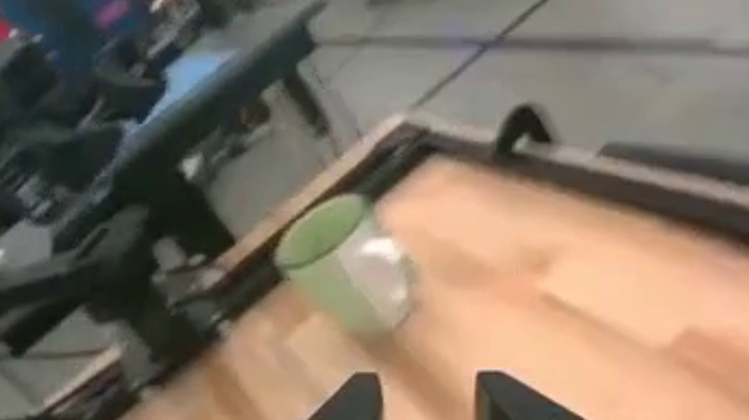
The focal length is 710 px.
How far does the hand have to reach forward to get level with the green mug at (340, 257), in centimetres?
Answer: 42.4 centimetres
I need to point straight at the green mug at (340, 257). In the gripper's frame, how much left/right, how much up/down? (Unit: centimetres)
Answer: 2.6 centimetres left, 12.5 centimetres down
